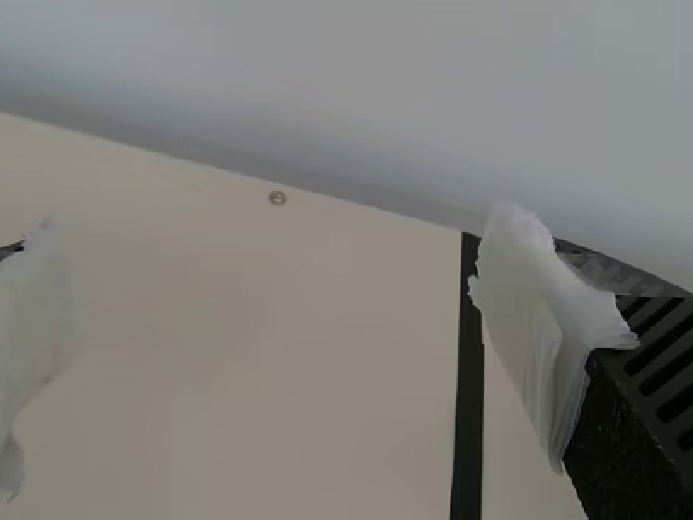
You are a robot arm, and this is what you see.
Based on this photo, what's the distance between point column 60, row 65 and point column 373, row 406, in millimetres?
The distance is about 394 millimetres.
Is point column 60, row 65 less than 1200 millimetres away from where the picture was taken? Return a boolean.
true
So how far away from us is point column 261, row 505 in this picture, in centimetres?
Its depth is about 39.2 centimetres.
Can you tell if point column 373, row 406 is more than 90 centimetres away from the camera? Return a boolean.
false
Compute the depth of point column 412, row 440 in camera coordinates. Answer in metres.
Somewhere near 0.441 metres.
